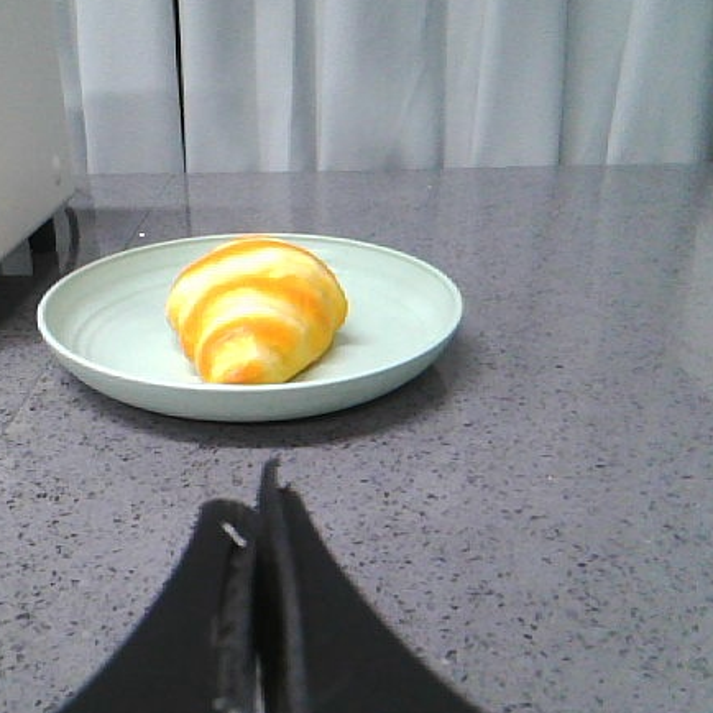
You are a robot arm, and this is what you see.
From the end effector fingertips to the plate near (408, 316) it is thirty centimetres.
